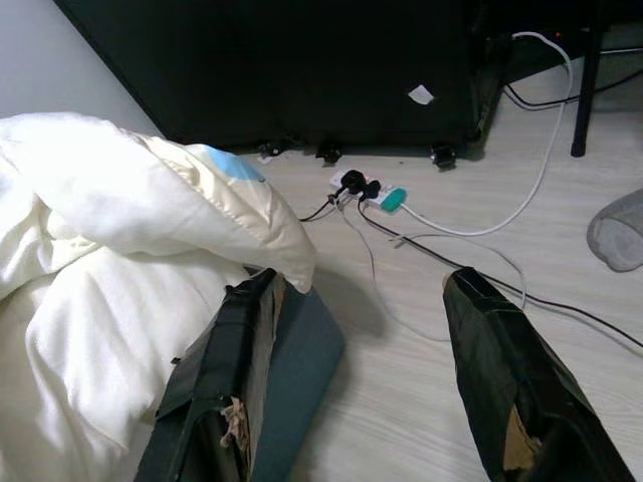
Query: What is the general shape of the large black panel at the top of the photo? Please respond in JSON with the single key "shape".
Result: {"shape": "rectangular"}
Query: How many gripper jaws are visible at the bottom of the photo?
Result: There are two gripper jaws visible.
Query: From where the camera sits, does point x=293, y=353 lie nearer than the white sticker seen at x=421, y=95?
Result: Yes.
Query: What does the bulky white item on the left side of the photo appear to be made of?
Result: It appears to be made of soft fabric.
